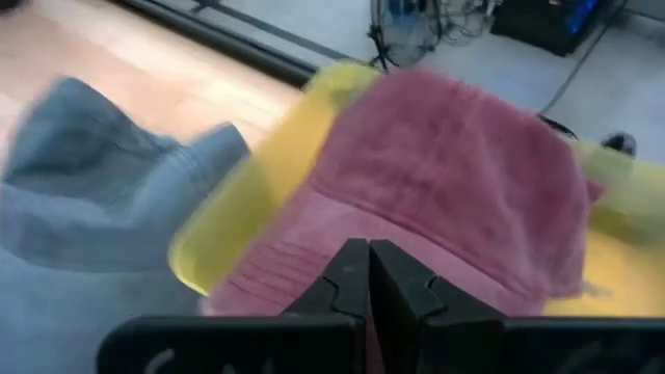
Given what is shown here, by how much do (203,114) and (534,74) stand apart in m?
1.849

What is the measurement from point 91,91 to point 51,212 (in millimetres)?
115

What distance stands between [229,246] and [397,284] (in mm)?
132

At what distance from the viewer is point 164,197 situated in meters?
0.186

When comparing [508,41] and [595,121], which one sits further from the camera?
[508,41]

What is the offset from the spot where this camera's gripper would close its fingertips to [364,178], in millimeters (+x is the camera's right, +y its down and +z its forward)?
(3, -23, 43)

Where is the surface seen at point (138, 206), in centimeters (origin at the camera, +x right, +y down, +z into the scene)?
(-10.4, 1.0, 17.8)

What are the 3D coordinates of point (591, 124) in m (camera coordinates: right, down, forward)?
(1.210, -0.299, 1.566)

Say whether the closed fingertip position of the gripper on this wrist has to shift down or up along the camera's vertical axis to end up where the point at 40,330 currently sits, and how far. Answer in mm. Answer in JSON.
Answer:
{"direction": "down", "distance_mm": 49}

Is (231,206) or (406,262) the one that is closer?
(406,262)

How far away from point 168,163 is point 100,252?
2.32 inches

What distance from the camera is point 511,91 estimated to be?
5.260ft

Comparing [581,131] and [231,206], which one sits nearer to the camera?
[231,206]

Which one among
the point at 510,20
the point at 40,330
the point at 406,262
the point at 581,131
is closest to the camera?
the point at 406,262

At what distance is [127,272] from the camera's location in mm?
180

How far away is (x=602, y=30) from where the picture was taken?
1866 mm

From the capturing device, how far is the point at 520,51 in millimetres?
1766

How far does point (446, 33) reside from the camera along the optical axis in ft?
5.991

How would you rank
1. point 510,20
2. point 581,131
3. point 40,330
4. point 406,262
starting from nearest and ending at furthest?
1. point 406,262
2. point 40,330
3. point 581,131
4. point 510,20

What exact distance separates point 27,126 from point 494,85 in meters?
1.770

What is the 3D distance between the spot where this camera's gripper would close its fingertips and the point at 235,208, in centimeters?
10.2

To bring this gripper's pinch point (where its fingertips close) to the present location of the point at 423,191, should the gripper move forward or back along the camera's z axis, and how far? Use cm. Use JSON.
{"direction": "forward", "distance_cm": 4.0}

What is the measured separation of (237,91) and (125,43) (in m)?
0.150

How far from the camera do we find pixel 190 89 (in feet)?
1.052

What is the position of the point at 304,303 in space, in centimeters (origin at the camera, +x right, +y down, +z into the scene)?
(-0.5, 2.2, 6.3)

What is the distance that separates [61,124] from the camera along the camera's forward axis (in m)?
0.209

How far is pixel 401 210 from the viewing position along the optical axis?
0.483 ft
